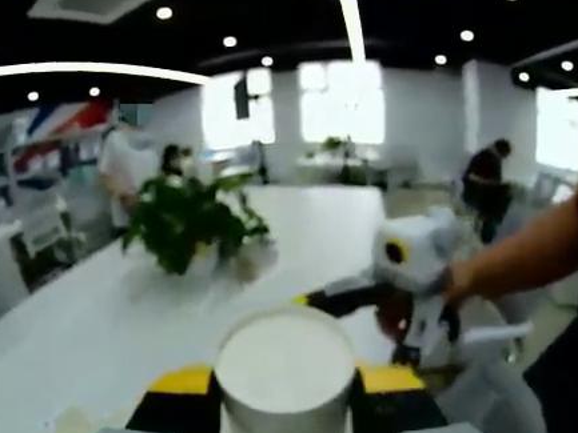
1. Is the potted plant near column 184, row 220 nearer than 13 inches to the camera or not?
no
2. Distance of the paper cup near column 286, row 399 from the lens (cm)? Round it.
Looks like 8 centimeters.
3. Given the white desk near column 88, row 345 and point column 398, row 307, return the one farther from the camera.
The white desk near column 88, row 345 is the farther one.
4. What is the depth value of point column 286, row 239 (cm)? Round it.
It's roughly 107 centimeters from the lens.
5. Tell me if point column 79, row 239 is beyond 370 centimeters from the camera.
no
